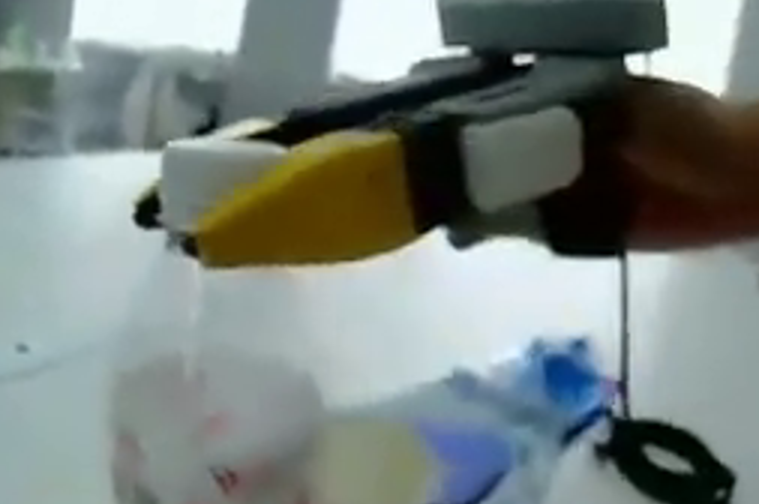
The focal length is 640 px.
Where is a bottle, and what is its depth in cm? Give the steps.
Location: (217, 406)
Opposite edges: (113, 404), (318, 429)
Apparent span = √((318 - 113)² + (429 - 404)²) = 207 px
Real span ≈ 5.4 cm
Distance = focal length · real span / apparent span = 640 · 5.4 / 207 = 16.7 cm
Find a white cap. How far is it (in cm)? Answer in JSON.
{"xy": [202, 166], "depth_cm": 14.5}
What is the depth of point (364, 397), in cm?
45.4
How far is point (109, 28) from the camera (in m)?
3.755
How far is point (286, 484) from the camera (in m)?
0.160
